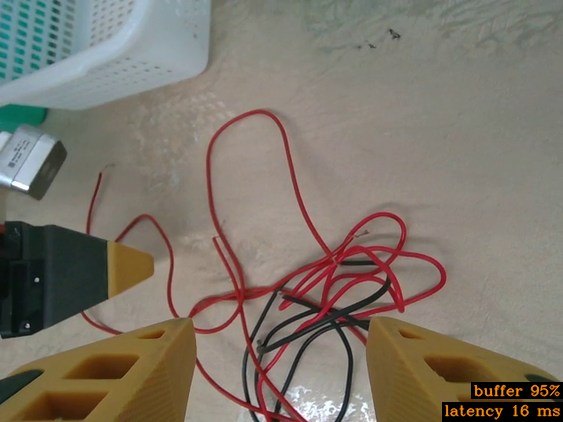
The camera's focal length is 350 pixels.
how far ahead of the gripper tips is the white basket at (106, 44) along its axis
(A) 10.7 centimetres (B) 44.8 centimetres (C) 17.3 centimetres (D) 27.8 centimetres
C
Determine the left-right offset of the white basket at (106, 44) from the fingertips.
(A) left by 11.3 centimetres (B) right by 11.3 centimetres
A
